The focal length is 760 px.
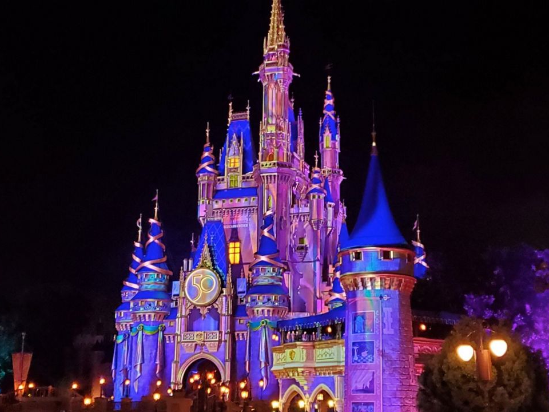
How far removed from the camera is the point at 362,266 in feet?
118

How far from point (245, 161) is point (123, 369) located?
762 inches

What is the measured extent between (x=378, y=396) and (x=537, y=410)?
29.4 ft

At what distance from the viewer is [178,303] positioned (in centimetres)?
5639

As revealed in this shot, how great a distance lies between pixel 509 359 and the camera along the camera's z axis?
26054mm

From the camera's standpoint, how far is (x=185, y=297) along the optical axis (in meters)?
55.7

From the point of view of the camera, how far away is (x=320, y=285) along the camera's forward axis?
2234 inches

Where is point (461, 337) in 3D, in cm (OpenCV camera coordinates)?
(631, 442, 2567)

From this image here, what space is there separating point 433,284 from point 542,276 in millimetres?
15480

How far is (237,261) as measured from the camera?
2321 inches

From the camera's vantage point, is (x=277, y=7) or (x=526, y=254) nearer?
(x=526, y=254)

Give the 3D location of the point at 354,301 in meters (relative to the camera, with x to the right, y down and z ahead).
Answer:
(3.79, 4.49, 36.01)

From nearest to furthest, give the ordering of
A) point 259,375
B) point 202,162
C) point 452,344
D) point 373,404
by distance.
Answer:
point 452,344 < point 373,404 < point 259,375 < point 202,162

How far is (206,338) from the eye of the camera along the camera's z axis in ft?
177

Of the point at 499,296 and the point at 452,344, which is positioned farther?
the point at 499,296

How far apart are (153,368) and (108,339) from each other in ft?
57.8

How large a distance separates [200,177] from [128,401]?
98.7 ft

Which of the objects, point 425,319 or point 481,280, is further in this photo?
point 481,280

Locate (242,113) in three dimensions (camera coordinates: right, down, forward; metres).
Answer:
(-2.72, -7.92, 65.55)

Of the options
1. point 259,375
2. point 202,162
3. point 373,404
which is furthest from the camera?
point 202,162

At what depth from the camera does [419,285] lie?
52575 mm

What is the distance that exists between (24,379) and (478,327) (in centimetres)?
2778

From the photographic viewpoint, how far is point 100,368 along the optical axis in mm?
68240
